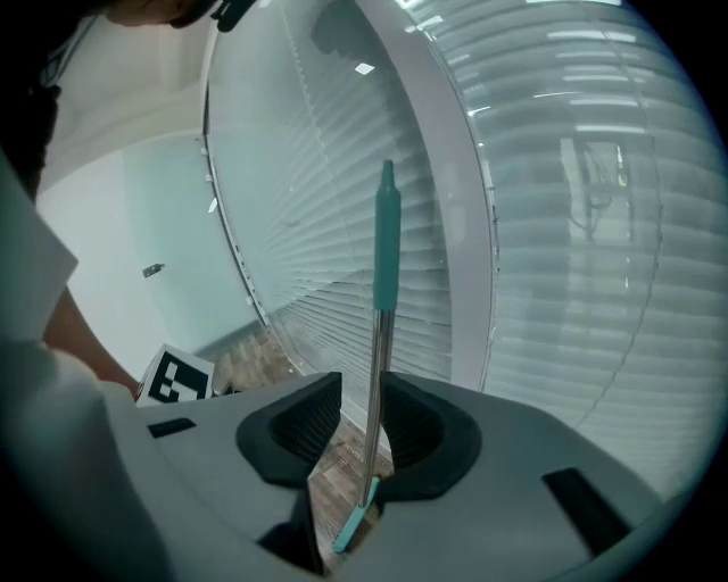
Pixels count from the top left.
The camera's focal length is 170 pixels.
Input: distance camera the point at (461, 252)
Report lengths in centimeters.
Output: roughly 12.0 cm
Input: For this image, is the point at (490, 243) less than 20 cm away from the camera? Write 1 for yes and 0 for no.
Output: 1
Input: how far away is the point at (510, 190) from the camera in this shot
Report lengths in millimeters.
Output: roughly 83 mm
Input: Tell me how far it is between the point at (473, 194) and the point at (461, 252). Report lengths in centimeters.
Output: roughly 4.3 cm
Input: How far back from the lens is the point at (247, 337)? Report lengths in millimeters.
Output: roughly 1676 mm
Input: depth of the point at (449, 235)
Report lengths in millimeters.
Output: roughly 121 mm
